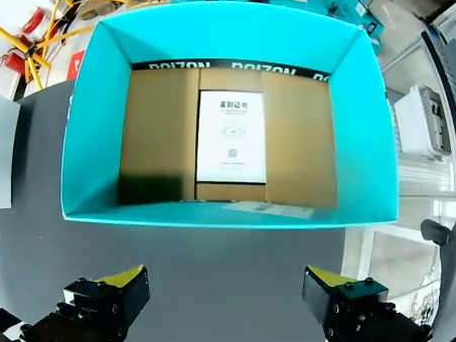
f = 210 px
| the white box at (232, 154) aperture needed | 110 millimeters |
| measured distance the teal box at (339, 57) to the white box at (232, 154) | 264 millimeters |
